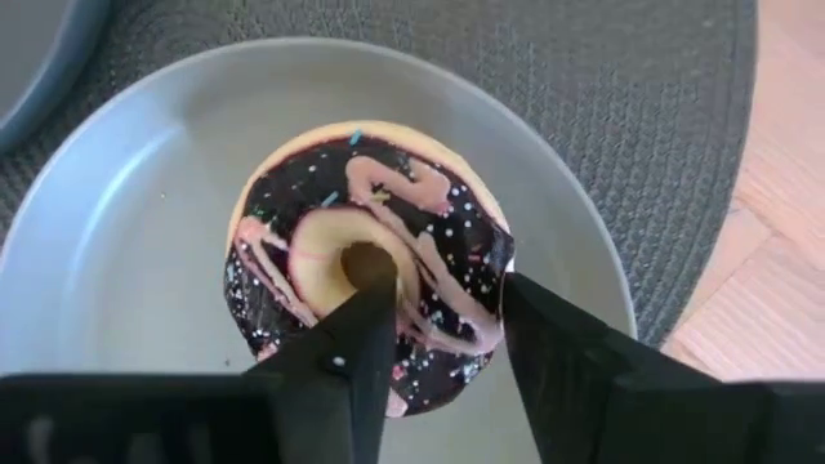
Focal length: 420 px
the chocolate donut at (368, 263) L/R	left
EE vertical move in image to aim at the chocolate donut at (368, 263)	up
